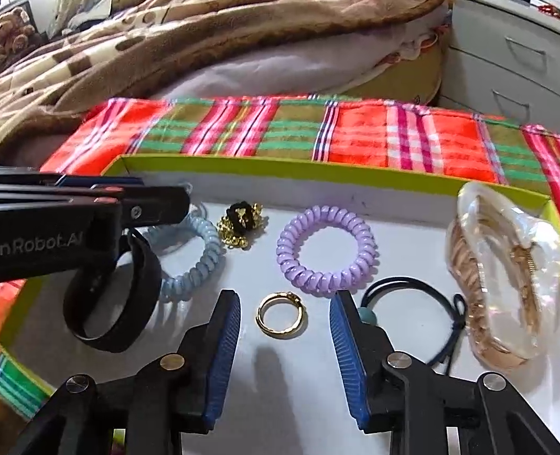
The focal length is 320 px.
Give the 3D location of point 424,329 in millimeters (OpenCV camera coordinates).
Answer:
(67, 48, 133)

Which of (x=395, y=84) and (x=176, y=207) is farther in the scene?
(x=395, y=84)

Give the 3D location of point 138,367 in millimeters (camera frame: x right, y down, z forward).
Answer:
(-67, 67, 133)

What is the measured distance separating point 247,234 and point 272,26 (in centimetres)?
43.5

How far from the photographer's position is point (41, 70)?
709 millimetres

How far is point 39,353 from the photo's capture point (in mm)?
133

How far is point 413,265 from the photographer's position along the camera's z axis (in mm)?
157

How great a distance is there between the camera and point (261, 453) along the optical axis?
106 millimetres

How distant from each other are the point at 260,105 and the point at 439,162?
163 mm

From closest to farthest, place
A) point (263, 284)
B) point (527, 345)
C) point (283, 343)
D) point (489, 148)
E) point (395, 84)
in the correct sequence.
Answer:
point (527, 345)
point (283, 343)
point (263, 284)
point (489, 148)
point (395, 84)

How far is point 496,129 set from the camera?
8.94 inches

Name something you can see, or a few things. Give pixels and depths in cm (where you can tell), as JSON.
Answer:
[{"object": "lime-rimmed white tray", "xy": [285, 177], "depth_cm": 17.9}, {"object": "small gold ring", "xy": [281, 314]}]

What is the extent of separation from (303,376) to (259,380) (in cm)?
1.9

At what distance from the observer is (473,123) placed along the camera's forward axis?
0.230 meters

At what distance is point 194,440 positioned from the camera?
0.362 feet

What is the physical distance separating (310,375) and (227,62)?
445 millimetres

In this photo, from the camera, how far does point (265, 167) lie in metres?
0.178

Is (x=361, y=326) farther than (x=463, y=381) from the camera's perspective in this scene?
Yes
